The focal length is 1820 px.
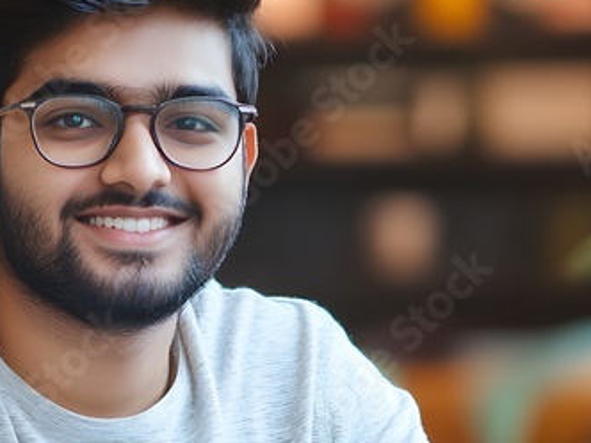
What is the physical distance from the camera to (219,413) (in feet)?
5.14

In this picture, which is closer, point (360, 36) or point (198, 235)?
point (198, 235)

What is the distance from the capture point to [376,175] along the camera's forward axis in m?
5.61

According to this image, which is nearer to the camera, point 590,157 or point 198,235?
point 198,235

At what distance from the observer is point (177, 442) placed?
5.05 ft

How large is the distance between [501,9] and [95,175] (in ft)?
14.0

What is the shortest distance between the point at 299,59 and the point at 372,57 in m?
0.22

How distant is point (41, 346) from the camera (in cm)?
151

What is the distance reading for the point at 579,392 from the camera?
5.16 m

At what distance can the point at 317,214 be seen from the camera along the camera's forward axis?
5.65 m

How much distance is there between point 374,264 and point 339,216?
0.19 m

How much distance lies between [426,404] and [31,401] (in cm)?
394

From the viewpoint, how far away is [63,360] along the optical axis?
1519 millimetres

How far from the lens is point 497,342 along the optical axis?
561 centimetres

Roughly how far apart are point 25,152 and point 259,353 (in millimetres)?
299

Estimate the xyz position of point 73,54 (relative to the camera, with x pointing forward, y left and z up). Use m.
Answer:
(1.49, 0.18, 0.14)

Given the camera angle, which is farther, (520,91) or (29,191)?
(520,91)

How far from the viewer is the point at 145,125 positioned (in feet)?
4.87

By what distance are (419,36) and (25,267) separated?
13.7ft

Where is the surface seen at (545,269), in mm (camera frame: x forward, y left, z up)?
(5614, -763, -148)

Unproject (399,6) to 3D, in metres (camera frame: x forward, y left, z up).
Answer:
(5.60, -0.31, 0.65)
